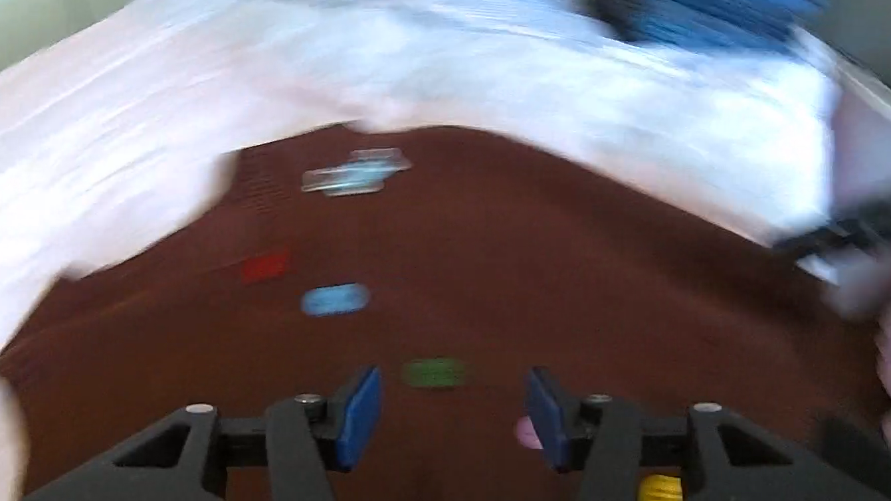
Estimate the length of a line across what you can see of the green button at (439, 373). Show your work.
True size ≈ 3.0 cm
Edges: (402, 373), (464, 373)
Size in pixels = 464 - 402 = 62 px
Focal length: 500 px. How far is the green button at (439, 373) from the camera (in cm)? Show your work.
Depth = focal length × true size / size in pixels = 500 × 3.0 / 62 = 24.2 cm
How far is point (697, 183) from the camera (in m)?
0.390
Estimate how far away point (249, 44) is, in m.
0.666
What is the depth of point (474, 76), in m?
0.541
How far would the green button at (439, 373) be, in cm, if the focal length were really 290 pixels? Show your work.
Depth = focal length × true size / size in pixels = 290 × 3.0 / 62 = 14.0 cm
